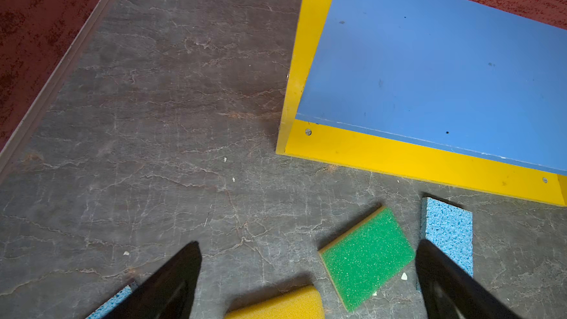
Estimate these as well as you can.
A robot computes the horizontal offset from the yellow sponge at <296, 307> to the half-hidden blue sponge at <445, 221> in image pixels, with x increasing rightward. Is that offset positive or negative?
positive

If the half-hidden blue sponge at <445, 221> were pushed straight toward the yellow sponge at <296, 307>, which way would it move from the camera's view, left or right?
left

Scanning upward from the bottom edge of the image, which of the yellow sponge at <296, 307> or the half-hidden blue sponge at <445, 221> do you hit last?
the half-hidden blue sponge

